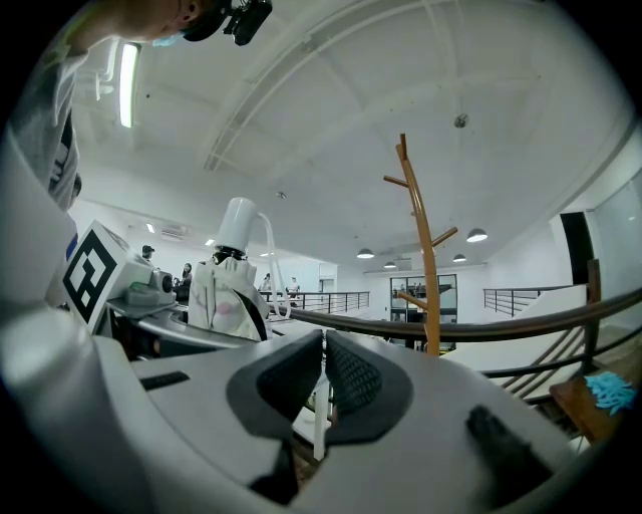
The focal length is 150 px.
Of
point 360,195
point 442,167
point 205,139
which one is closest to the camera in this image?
point 205,139

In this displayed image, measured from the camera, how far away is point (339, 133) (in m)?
2.17

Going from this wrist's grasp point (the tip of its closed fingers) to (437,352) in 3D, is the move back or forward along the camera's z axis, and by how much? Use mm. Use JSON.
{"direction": "forward", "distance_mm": 189}

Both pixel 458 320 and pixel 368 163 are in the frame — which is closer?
pixel 368 163

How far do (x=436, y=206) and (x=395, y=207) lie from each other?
119.2 cm

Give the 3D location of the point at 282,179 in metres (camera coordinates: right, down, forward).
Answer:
(-0.951, -1.779, 3.246)

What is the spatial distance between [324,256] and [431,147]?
4.78 meters

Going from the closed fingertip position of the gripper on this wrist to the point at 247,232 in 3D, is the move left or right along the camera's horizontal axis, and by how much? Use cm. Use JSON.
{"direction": "left", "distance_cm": 7.3}

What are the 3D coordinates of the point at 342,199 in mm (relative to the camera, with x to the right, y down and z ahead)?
(515, -1508, 3896)

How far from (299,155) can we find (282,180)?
834 mm

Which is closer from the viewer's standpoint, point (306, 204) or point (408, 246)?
point (306, 204)

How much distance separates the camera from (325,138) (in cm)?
227.5

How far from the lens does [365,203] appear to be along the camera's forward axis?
3967 mm

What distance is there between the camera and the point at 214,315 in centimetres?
9.9

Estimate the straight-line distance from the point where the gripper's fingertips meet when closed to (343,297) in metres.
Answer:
6.52

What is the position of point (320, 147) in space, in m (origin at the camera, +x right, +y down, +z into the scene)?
(-0.052, -2.010, 2.458)

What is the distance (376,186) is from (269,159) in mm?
2484

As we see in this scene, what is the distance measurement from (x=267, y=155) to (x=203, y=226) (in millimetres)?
2388

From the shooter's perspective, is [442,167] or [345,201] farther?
[345,201]

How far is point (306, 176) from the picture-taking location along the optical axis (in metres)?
3.17

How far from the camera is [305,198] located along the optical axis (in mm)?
3894

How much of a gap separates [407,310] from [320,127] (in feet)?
25.55

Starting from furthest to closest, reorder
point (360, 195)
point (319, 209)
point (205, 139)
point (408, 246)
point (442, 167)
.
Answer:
point (408, 246) → point (319, 209) → point (360, 195) → point (442, 167) → point (205, 139)

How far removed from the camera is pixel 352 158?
8.778 feet

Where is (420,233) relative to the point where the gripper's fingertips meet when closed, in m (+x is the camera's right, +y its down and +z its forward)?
(0.288, -0.117, 0.285)

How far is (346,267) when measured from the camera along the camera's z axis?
676.0 centimetres

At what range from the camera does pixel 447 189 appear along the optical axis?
2932mm
